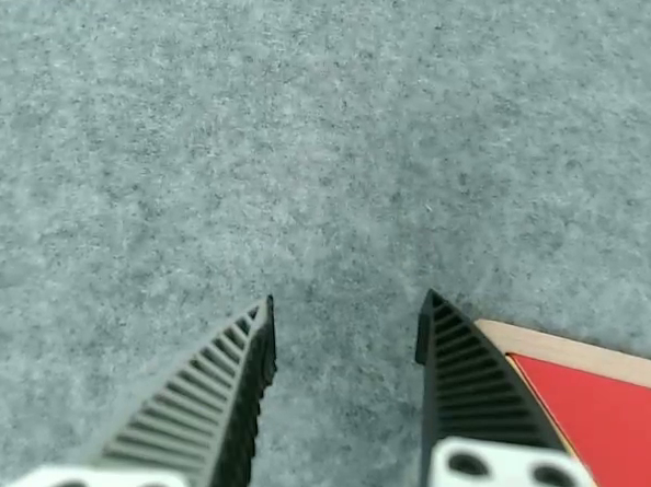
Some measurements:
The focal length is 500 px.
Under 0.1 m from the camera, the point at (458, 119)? nope
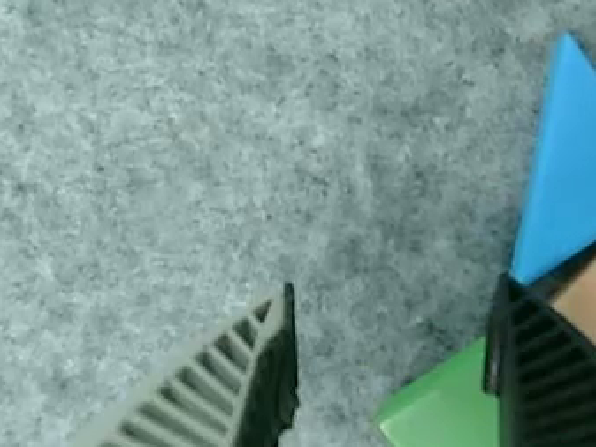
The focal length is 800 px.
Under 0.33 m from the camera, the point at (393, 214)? yep
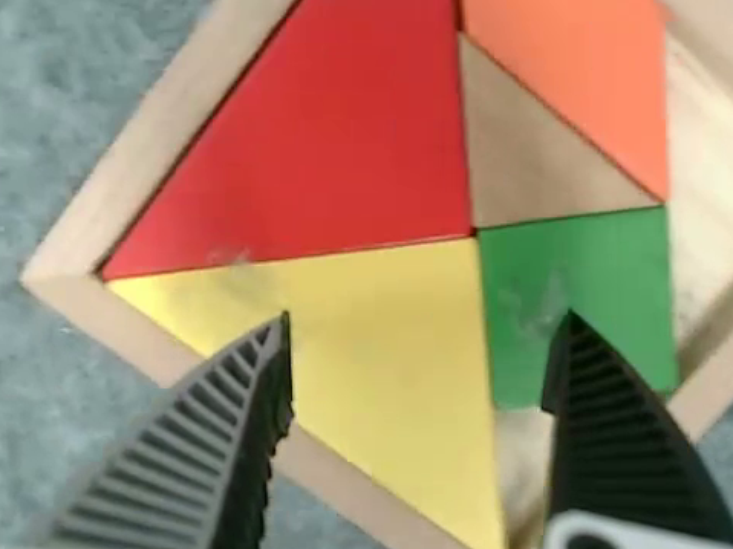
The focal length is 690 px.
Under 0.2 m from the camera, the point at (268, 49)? yep
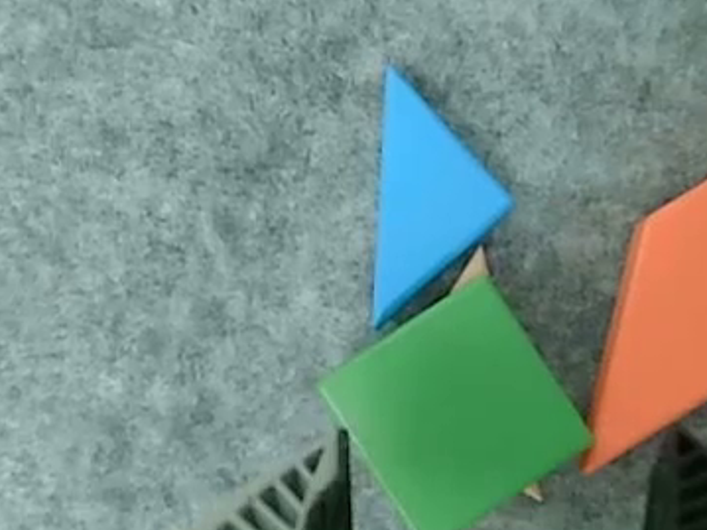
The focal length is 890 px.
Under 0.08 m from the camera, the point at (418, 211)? nope
